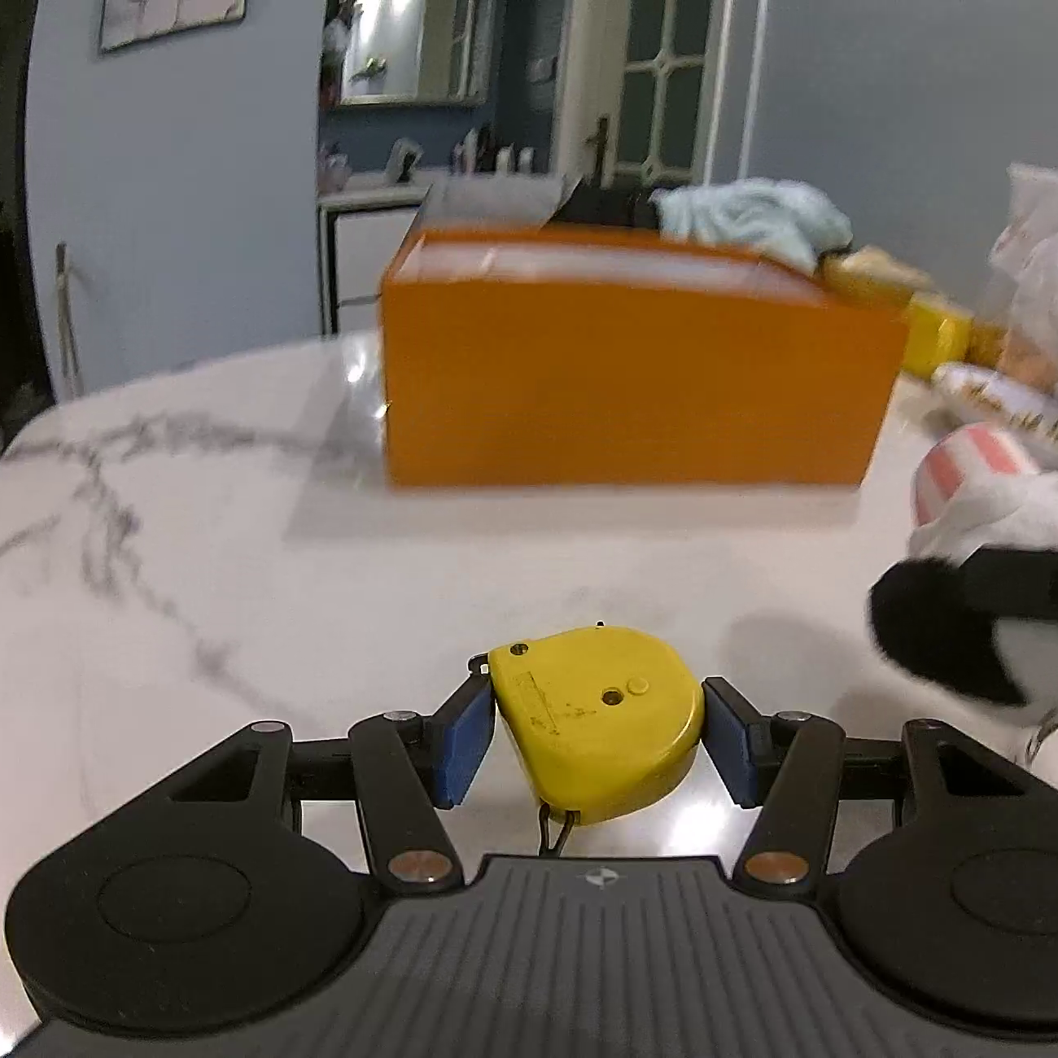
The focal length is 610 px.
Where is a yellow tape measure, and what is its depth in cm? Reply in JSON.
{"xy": [602, 710], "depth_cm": 13.7}
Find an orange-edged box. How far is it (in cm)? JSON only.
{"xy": [566, 354], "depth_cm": 28.4}
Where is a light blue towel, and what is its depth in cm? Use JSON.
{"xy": [788, 222], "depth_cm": 74.1}
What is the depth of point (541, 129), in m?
1.758
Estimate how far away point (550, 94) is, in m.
1.655
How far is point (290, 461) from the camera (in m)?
0.334
